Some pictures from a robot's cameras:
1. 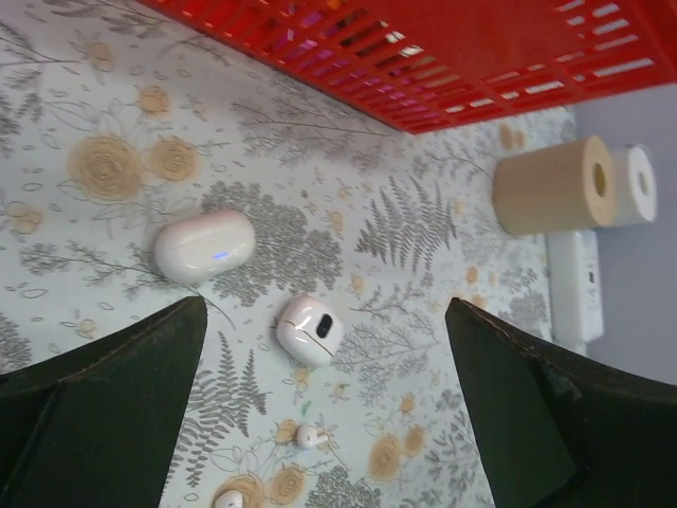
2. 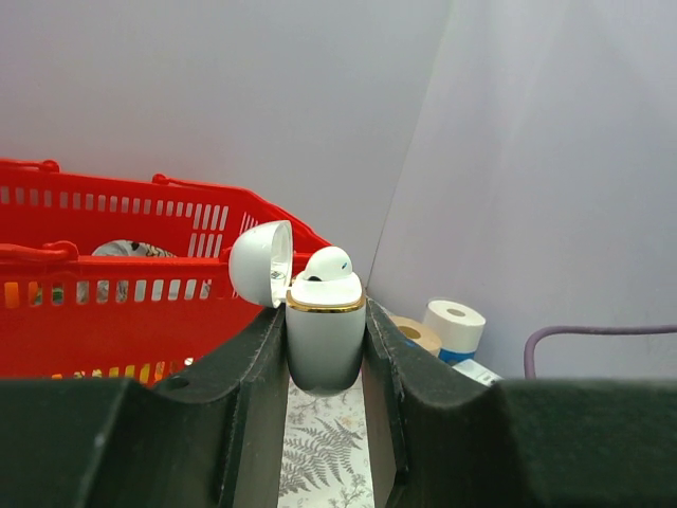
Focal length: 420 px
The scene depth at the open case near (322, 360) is one hundred eleven millimetres.
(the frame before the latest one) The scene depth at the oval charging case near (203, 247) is two hundred fifty-six millimetres.
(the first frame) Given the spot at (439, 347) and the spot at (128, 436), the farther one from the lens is the spot at (439, 347).
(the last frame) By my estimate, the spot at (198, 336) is four hundred forty-two millimetres from the camera.
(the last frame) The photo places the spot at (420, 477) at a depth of sixty-one millimetres.
